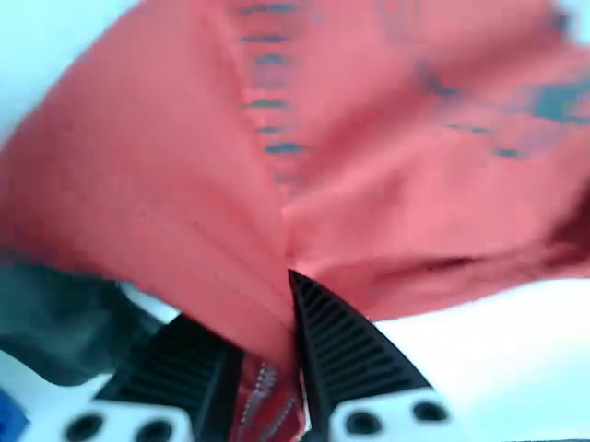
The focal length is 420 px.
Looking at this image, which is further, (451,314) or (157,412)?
(451,314)

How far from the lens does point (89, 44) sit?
11.7cm

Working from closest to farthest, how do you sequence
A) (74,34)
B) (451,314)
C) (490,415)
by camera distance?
(74,34) < (451,314) < (490,415)

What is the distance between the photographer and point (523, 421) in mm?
267

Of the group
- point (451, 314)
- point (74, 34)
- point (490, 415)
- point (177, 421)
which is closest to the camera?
point (177, 421)

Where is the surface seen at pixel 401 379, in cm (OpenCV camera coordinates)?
(2.2, 3.2, 8.6)

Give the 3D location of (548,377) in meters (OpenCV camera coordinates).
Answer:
(0.145, 0.088, 0.238)

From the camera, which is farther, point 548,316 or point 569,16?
point 548,316

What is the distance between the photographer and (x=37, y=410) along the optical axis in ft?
0.740

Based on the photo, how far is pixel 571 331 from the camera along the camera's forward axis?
21.3 cm

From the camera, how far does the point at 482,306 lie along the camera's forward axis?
0.198 metres

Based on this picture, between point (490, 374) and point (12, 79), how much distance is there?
0.838ft

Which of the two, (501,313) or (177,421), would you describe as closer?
(177,421)

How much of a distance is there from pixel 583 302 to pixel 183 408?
200 millimetres

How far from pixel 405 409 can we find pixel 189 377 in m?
0.043

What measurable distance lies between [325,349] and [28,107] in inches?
4.45

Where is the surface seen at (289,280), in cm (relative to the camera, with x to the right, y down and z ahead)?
(-0.2, 1.7, 12.4)

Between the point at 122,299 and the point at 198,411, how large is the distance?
0.351 feet

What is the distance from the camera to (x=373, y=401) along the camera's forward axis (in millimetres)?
78

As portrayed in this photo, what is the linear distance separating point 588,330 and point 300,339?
0.185 metres

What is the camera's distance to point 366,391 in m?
0.083

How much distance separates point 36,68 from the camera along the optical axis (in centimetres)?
12.0

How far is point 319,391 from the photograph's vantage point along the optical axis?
0.273 ft
